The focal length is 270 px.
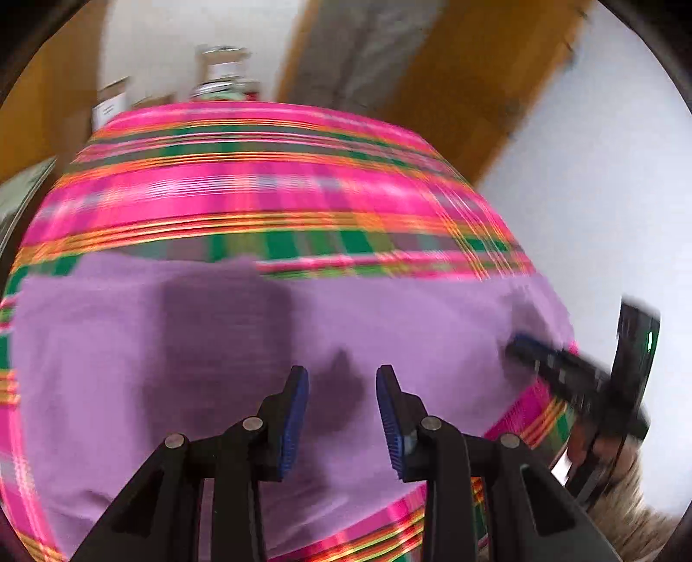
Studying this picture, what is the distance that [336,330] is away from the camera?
19.1 cm

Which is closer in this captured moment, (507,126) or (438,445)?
(438,445)

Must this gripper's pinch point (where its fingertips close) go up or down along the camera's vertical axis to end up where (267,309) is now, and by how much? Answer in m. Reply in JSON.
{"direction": "up", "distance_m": 0.030}

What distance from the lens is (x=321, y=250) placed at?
0.796 ft

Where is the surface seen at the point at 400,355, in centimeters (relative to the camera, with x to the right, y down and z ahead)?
(4.5, 4.0, 19.8)

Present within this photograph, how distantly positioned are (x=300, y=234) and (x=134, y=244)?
0.533 feet

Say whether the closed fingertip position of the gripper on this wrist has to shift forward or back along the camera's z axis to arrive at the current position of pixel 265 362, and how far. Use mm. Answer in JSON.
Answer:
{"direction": "forward", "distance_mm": 34}

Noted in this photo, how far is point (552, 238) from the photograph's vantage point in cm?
89.2

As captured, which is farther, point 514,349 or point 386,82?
point 386,82

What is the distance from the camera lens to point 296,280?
215 mm

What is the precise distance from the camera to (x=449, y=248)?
315 millimetres

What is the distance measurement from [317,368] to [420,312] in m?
0.106

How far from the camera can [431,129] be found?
1194 millimetres

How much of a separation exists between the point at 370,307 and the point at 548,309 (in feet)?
1.100

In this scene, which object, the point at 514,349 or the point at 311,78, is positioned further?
the point at 311,78

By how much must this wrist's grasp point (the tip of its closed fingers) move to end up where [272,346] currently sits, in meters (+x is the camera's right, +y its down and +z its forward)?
(-0.046, -0.006, 0.040)

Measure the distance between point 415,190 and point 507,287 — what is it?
0.661 feet

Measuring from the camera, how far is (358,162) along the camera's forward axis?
37.2 centimetres

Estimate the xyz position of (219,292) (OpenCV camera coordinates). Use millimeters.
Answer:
(-89, -8, 178)

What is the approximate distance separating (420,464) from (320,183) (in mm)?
314

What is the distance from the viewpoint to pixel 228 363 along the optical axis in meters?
0.156

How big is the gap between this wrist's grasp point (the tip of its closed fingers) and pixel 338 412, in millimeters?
47

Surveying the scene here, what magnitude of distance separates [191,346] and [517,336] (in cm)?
29.9

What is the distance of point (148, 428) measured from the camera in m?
0.115

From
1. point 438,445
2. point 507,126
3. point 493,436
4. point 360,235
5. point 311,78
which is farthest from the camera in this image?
point 311,78

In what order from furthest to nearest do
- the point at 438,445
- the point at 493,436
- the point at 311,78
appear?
the point at 311,78 > the point at 493,436 > the point at 438,445

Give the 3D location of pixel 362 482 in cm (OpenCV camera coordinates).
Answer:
(1.2, 11.2, 13.9)
